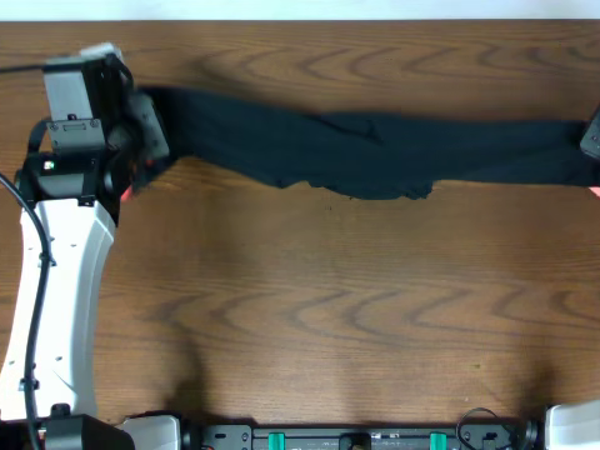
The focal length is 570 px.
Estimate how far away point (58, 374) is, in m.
0.41
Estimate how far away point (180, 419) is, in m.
0.70
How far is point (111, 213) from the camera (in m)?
0.52
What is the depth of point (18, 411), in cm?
39.8
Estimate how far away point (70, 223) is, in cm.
46.9
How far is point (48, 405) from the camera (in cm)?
39.9
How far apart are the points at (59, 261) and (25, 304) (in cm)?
4.0
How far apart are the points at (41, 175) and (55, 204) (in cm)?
3.4
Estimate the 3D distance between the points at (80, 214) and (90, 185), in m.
0.03
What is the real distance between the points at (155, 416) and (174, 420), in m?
0.02
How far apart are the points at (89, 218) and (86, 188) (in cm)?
2.8
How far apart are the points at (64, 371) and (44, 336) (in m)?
0.03
